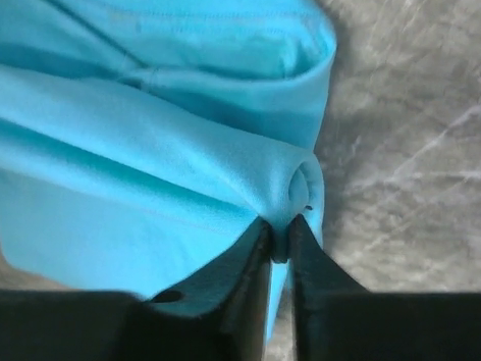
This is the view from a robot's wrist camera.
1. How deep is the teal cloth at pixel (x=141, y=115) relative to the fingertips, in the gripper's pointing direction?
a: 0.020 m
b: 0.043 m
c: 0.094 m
b: 0.043 m
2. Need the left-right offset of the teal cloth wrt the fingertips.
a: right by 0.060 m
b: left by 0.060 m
b: left by 0.060 m
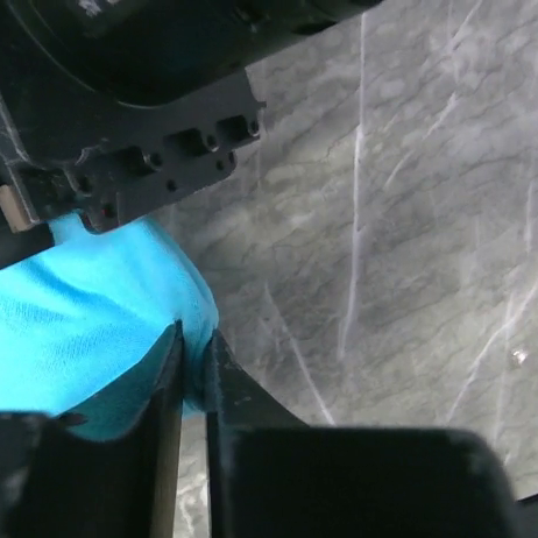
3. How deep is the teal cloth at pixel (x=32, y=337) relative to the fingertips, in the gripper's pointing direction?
0.017 m
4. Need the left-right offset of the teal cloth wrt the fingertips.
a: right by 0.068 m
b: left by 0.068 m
b: left by 0.068 m
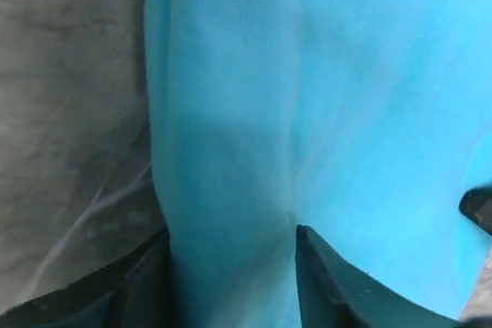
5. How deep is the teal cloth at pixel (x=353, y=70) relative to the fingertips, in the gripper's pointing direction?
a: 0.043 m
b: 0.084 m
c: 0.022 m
a: 0.043 m
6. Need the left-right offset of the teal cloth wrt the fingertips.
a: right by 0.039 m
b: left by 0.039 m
a: right by 0.039 m
